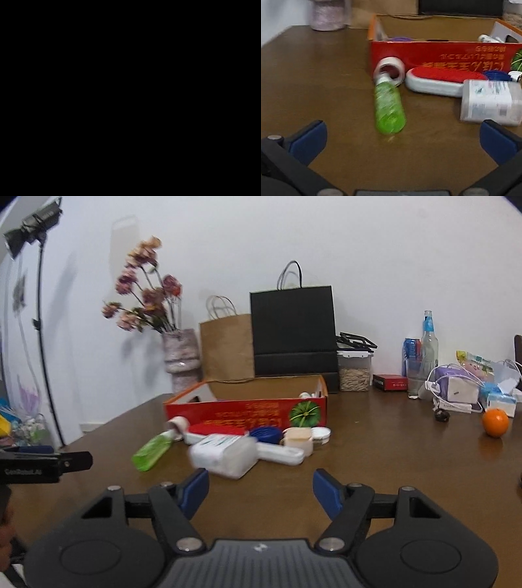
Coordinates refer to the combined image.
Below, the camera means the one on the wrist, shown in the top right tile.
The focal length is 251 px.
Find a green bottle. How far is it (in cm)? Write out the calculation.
Location: (389, 108)
Edges: (374, 104), (401, 102)
Size in pixels = sqrt((401 - 374)**2 + (104 - 102)**2) = 27 px
Actual size ~ 3.5 cm
Distance from the camera = focal length * actual size / size in pixels = 251 * 3.5 / 27 = 32.5 cm
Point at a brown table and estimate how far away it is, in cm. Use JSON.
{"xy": [272, 89], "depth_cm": 38.4}
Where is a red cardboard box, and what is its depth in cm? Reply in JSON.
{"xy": [456, 55], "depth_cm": 42.6}
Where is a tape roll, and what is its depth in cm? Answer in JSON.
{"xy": [389, 69], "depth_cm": 40.5}
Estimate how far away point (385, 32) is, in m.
0.63
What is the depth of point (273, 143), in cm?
8.8
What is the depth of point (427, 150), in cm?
27.0
